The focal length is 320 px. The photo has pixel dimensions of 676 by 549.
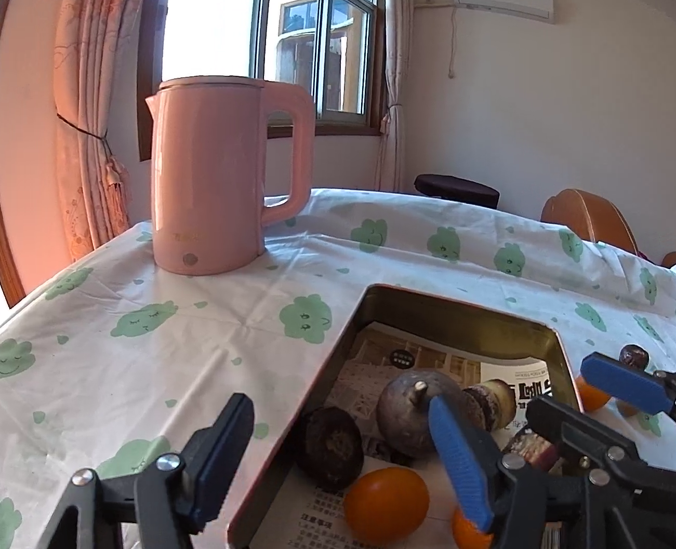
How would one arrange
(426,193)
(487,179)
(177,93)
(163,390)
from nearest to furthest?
(163,390), (177,93), (426,193), (487,179)

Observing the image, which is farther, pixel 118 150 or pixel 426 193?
pixel 426 193

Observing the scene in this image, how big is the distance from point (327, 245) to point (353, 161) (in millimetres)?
1775

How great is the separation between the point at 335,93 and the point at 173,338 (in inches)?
79.90

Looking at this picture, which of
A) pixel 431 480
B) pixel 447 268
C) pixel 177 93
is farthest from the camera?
pixel 447 268

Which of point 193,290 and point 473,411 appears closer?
point 473,411

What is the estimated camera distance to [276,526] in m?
0.11

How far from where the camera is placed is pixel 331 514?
0.389ft

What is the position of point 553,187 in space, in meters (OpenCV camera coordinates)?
(1.623, -0.721, 1.958)

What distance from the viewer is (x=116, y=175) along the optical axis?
661mm

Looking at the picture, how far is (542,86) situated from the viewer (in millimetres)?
1703

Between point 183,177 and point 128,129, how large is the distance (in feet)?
2.47

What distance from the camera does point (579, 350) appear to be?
23.7cm

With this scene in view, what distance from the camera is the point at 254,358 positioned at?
215 mm

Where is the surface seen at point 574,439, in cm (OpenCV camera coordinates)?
(8.9, 5.8, 8.2)

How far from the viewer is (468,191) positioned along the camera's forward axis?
1.86 m

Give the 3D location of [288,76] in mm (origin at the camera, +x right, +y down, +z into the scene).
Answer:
(-258, -1062, 1440)

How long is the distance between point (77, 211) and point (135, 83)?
17.18 inches

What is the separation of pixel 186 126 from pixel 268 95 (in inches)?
3.53

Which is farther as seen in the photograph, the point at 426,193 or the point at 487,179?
the point at 487,179

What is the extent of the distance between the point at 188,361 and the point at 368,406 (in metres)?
0.13

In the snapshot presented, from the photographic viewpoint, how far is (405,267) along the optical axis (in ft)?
1.14

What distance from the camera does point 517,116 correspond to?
75.23 inches
